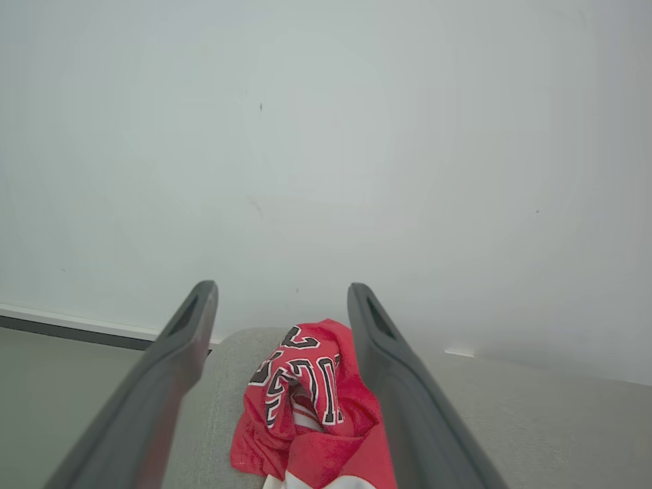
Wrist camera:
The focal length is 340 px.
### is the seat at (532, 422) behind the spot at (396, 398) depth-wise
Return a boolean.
True

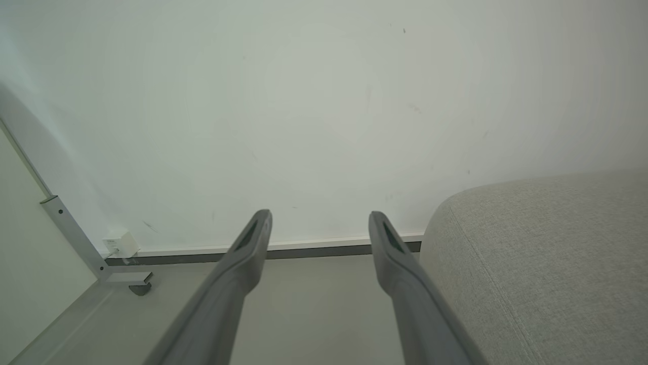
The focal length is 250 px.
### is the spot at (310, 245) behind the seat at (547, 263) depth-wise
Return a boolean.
True

